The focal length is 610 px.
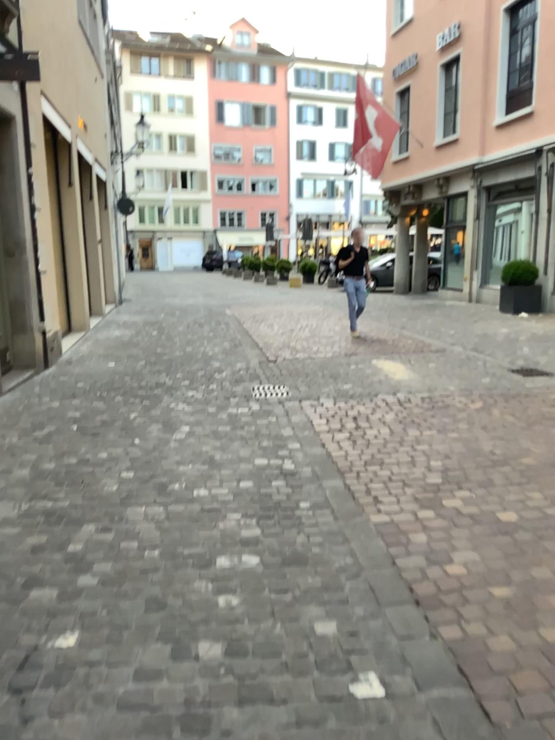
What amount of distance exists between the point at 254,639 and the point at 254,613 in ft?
0.57

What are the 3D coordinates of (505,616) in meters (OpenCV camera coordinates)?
(0.85, 0.94, 2.25)

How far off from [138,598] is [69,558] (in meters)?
0.52

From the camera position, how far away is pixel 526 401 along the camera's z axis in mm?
4895

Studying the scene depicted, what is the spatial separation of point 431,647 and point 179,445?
240cm

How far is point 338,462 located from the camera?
3.94 meters

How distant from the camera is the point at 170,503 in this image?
332cm

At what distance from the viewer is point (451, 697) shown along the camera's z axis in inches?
73.5

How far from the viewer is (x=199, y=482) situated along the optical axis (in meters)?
3.60

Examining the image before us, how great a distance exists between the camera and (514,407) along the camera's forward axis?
4.77 m

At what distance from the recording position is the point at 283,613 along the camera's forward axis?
230cm

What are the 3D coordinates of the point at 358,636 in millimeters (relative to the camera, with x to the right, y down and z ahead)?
(291, 972, 2164)

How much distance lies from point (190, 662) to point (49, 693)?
43 cm

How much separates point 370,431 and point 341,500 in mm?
1127

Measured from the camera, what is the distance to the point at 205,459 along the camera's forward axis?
3.94 meters

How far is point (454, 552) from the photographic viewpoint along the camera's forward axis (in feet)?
8.98

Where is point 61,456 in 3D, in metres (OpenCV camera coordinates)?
(-1.37, 0.60, 3.88)

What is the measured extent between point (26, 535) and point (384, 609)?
1723 mm
